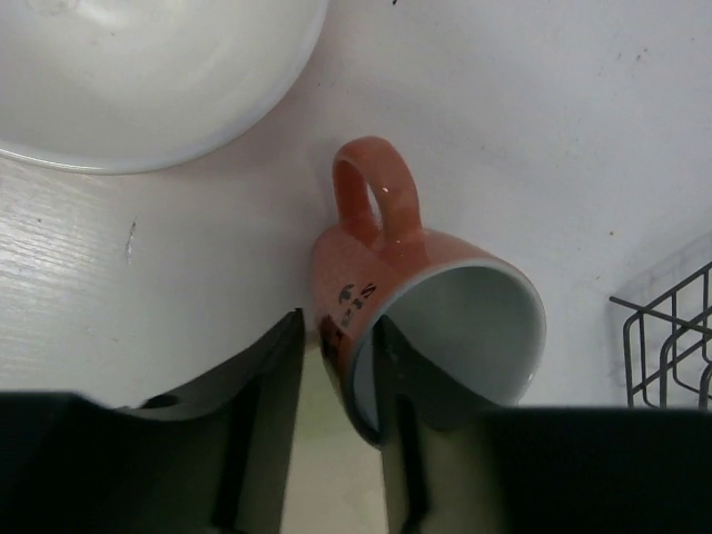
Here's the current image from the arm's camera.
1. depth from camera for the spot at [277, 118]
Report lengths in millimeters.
171 mm.
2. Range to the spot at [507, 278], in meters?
0.125 m.
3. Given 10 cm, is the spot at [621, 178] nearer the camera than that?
No.
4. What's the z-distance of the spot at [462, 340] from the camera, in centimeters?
15.5 cm.
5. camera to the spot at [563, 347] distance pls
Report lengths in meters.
0.283 m.
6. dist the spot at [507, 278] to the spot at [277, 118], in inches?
4.2 in.
